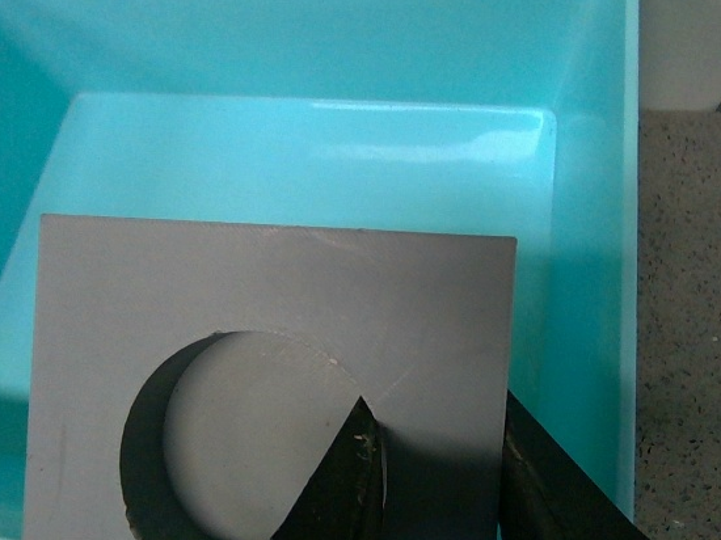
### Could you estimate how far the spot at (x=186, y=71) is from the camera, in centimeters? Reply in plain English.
From where the picture was taken, the spot at (x=186, y=71) is about 30.6 cm away.

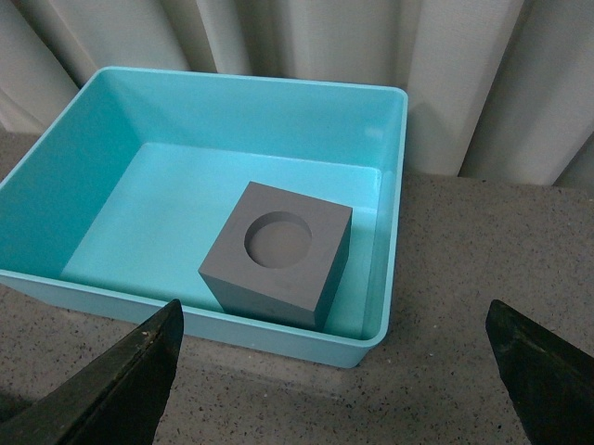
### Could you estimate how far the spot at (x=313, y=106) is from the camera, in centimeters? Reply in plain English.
From where the picture was taken, the spot at (x=313, y=106) is about 37.0 cm away.

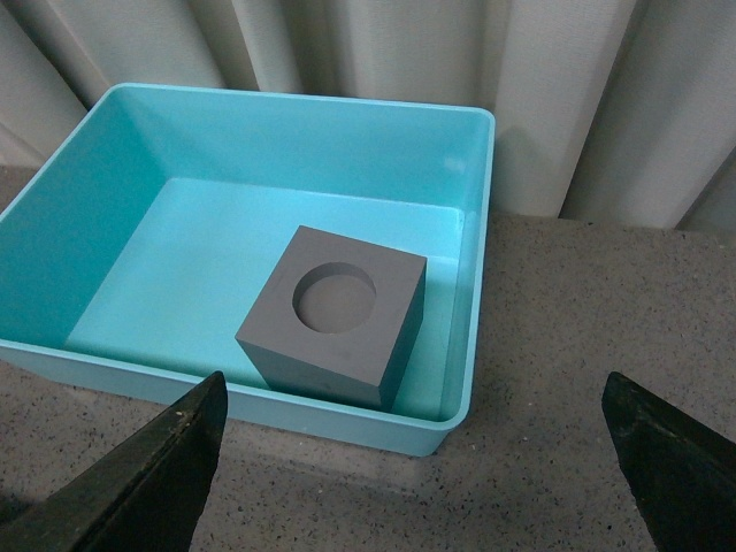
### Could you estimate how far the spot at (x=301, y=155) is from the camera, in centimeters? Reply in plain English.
From where the picture was taken, the spot at (x=301, y=155) is about 40.6 cm away.

